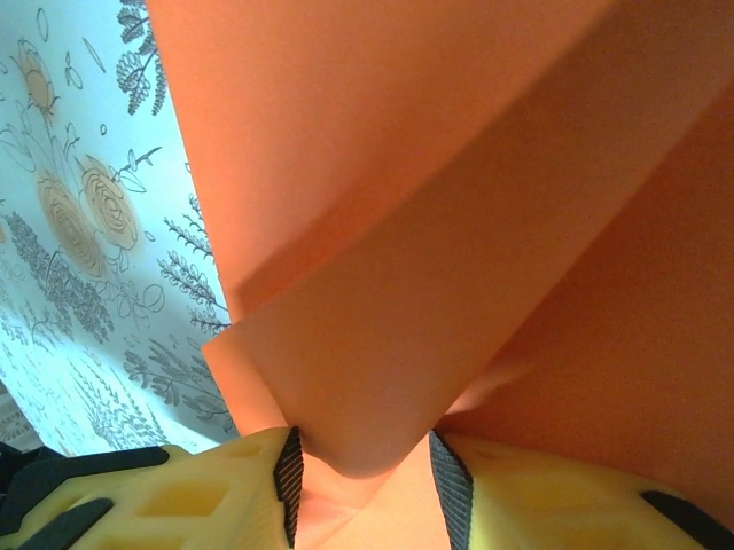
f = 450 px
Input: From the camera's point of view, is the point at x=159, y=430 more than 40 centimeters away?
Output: nope
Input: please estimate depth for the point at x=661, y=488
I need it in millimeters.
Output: about 64 millimeters
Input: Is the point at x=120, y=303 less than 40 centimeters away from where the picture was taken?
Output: yep
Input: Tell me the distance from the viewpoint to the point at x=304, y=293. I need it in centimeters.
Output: about 8.4 centimeters
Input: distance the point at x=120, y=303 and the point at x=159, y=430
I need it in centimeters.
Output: about 8.0 centimeters
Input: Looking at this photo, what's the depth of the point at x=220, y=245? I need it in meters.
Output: about 0.102 meters
